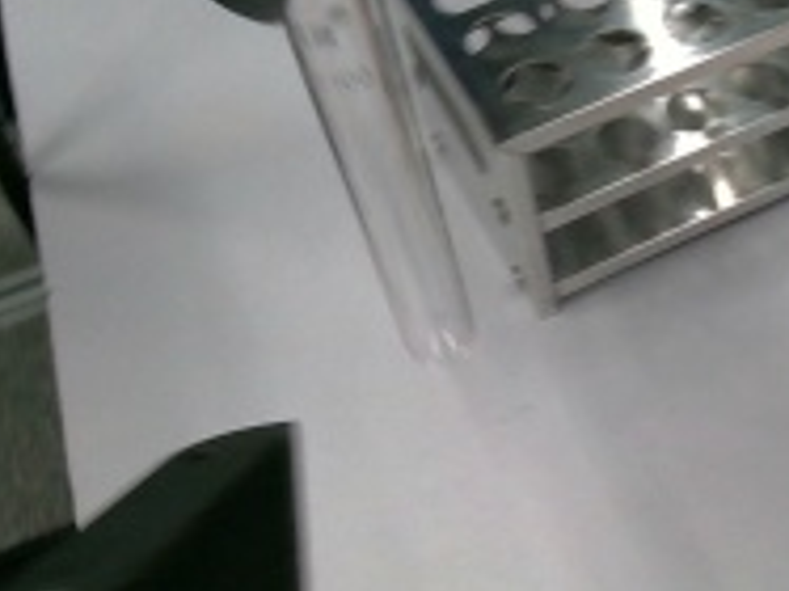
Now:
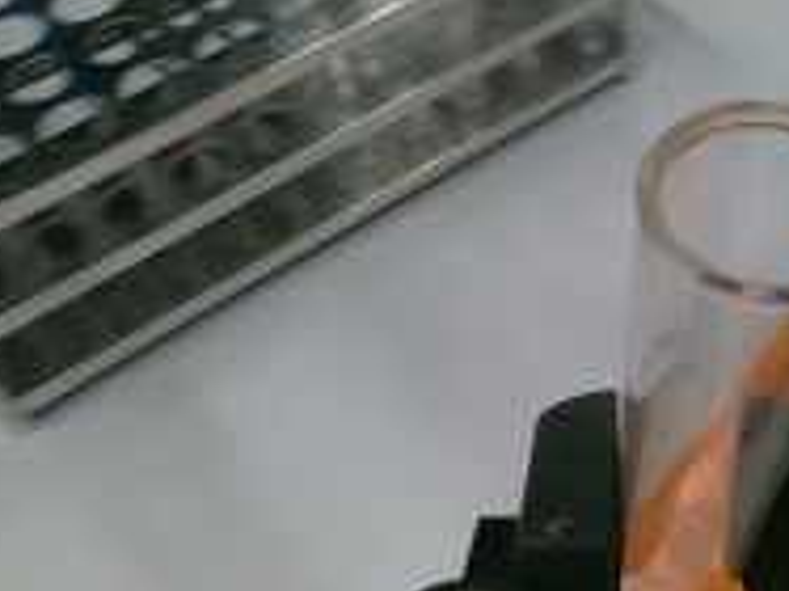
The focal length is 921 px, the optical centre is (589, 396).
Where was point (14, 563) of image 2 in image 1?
[550, 433]
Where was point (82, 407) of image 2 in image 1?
[601, 299]
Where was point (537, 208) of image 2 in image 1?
out of view
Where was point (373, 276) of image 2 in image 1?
out of view
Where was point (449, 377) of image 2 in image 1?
out of view
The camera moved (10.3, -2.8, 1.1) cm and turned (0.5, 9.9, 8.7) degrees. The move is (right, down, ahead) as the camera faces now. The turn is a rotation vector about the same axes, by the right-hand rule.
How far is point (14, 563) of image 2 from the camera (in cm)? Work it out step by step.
In image 1: (550, 433)
Lens distortion: small
Without the rotation = (550, 433) rotated by (-0.5, -9.9, -8.7) degrees = (395, 460)
Parallax in x = 395 - 14 = 381 px
Pixels from centre = 395 - 589 = -194 px
Depth = (focal length * move right - pixels from centre * move ahead) / parallax = (921 * 10.3 - (-194) * 1.1) / 381 = (9486.3 - (-213.4)) / 381 = 9699.7 / 381 = 25.5 cm
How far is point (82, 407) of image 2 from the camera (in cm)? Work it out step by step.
In image 1: (601, 299)
Lens distortion: small
Without the rotation = (601, 299) rotated by (-0.5, -9.9, -8.7) degrees = (427, 317)
Parallax in x = 427 - 82 = 345 px
Pixels from centre = 427 - 589 = -162 px
Depth = (focal length * move right - pixels from centre * move ahead) / parallax = (921 * 10.3 - (-162) * 1.1) / 345 = (9486.3 - (-178.2)) / 345 = 9664.5 / 345 = 28.0 cm
